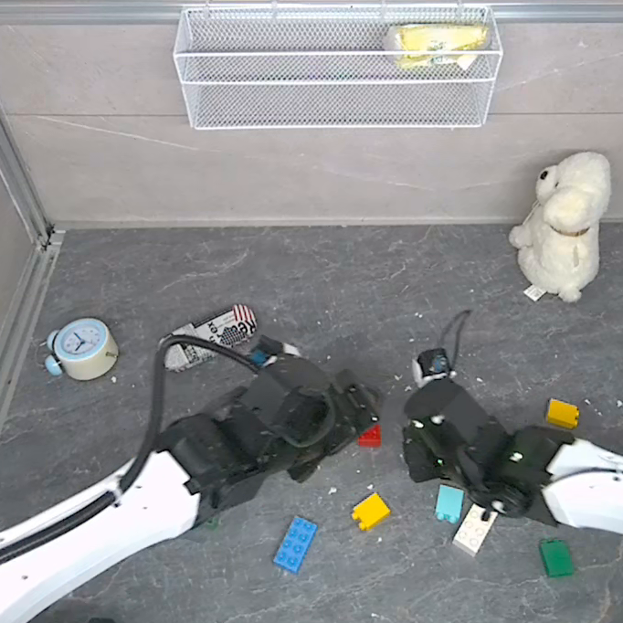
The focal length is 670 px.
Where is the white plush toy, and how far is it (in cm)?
(555, 248), 107.3 cm
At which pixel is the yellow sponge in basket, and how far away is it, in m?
(413, 36), 0.870 m
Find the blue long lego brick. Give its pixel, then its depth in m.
(296, 543), 0.854 m
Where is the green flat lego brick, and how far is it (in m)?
(558, 560), 0.843 m
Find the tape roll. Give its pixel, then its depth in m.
(84, 348), 1.012 m
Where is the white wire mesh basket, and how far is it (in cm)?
(395, 67), 91.4 cm
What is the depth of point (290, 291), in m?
1.14
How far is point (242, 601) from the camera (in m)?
0.82
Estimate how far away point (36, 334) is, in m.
1.09
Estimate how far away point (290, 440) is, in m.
0.62
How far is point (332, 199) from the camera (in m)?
1.23
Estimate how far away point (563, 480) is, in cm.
56.5
